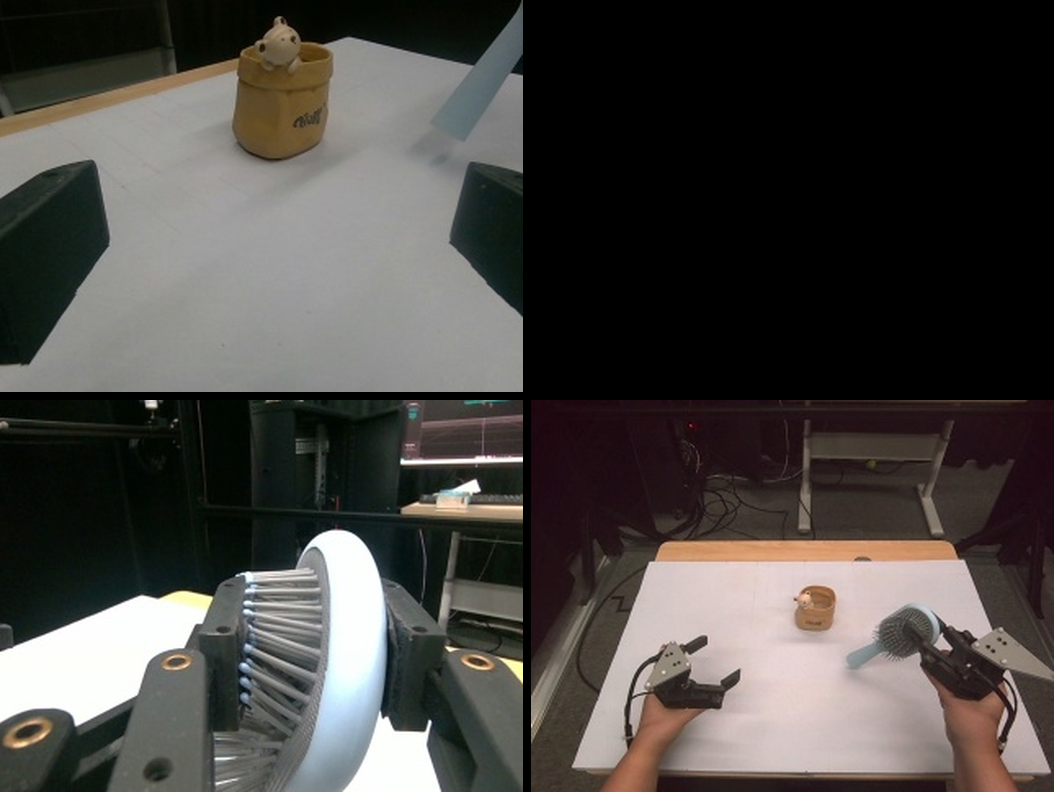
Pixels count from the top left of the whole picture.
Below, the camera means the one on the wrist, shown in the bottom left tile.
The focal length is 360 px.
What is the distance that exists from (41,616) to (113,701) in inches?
40.70

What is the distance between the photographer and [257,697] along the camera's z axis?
9.1 centimetres

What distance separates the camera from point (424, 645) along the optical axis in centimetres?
7.4

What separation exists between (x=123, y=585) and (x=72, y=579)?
214 millimetres

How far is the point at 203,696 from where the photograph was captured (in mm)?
62

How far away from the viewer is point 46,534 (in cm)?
122.4

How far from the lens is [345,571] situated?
0.290ft

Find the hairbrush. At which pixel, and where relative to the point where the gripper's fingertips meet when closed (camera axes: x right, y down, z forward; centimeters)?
(345, 645), offset (0.4, 0.5, -3.4)

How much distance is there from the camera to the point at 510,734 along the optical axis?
52mm

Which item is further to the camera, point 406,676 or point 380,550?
point 380,550

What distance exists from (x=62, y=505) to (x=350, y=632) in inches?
55.21

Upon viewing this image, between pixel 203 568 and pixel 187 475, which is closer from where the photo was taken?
pixel 187 475

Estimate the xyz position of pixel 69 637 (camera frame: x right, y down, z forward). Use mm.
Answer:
(-301, 65, 570)

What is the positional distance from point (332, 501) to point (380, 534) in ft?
1.741

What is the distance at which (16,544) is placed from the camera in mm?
1153

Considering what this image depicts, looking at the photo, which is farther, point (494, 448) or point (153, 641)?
point (494, 448)

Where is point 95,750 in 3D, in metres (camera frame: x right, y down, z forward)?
(-0.030, 0.028, 0.065)

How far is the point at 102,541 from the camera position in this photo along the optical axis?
4.571 ft
